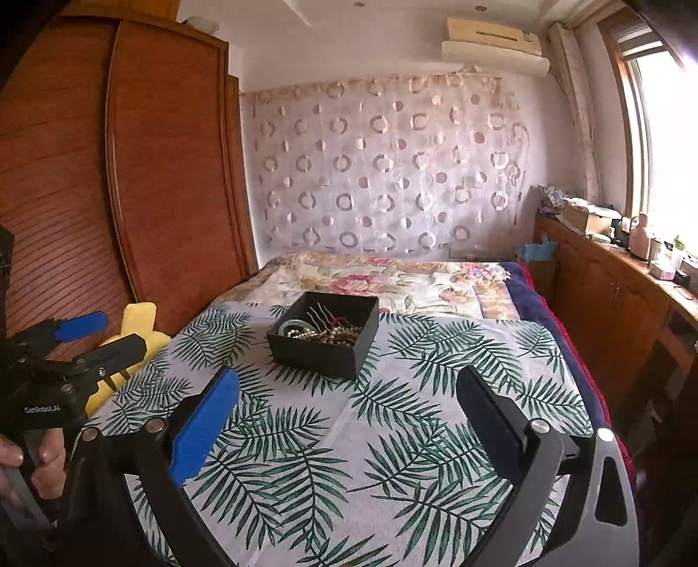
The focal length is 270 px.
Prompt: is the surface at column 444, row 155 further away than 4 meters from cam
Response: No

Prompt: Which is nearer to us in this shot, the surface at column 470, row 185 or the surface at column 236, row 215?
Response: The nearer one is the surface at column 236, row 215.

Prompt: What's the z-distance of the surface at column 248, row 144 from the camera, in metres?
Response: The camera is 2.02 meters from the surface at column 248, row 144.

